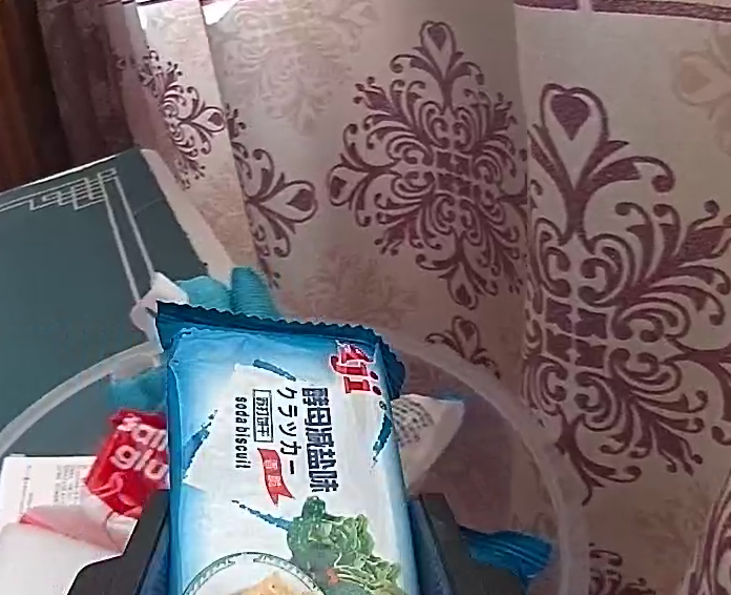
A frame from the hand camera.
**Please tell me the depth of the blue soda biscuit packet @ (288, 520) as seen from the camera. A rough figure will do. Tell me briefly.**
10 cm from the camera.

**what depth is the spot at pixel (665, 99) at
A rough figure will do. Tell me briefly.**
Looks like 14 cm.

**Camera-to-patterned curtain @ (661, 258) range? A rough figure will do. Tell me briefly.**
About 16 cm.

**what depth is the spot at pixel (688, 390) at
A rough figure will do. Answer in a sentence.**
I'd say 18 cm.

